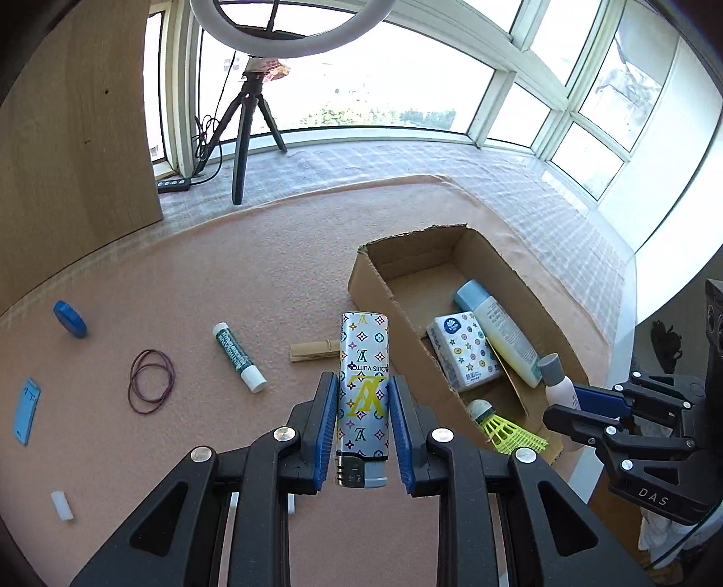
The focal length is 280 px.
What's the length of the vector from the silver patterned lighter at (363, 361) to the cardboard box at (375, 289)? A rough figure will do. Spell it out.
five inches
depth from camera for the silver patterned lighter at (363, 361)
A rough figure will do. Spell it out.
five inches
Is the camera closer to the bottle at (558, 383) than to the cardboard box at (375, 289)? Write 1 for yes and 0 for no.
1
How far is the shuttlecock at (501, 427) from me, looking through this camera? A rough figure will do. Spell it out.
eight inches
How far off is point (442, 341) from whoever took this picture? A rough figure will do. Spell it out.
ten inches
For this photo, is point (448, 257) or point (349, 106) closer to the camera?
point (448, 257)
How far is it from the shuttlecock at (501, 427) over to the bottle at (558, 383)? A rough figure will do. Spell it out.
three inches
